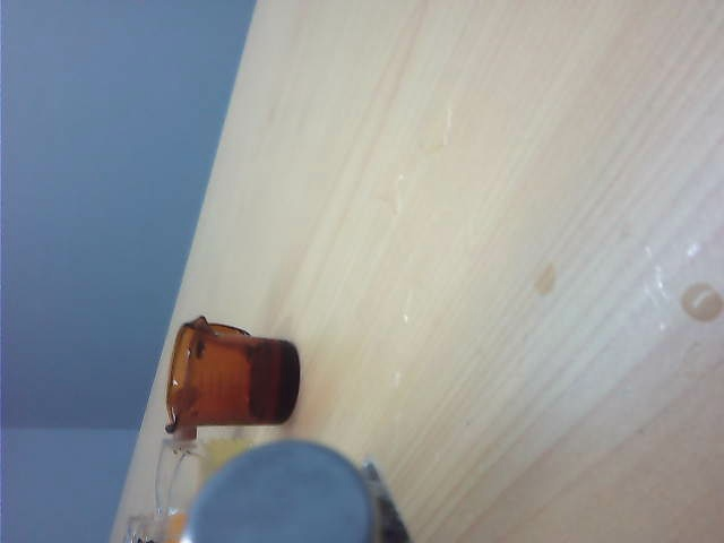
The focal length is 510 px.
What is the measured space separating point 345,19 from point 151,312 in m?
1.994

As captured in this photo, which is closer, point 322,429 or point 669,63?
point 669,63

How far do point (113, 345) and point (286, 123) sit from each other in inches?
80.79

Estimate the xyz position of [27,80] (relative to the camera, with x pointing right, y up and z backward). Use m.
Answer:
(-0.825, 0.458, -1.246)

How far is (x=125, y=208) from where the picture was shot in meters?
1.656

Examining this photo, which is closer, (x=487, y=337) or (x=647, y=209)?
(x=647, y=209)

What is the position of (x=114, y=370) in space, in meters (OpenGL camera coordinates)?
(-1.092, -0.433, -2.226)

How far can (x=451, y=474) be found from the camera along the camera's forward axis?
0.544ft

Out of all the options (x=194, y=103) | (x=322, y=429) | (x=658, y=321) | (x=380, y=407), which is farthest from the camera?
(x=194, y=103)

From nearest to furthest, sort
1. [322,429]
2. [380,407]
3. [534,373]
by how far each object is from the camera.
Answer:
1. [534,373]
2. [380,407]
3. [322,429]

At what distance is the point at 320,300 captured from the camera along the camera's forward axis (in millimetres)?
281

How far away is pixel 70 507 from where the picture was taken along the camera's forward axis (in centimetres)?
213.3

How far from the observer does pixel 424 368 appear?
7.38 inches

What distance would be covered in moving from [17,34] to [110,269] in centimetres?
89.1

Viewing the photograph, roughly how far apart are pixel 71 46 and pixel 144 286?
0.975m

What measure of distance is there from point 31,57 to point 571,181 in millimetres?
1443

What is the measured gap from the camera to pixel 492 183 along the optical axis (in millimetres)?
169

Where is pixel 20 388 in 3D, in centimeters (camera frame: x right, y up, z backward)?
(-142.8, -48.8, -212.0)

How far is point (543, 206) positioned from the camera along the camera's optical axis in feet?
0.485

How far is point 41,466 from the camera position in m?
2.211

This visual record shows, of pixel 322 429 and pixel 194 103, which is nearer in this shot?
pixel 322 429

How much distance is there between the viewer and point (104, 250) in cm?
178.9

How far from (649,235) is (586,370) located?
3.6cm
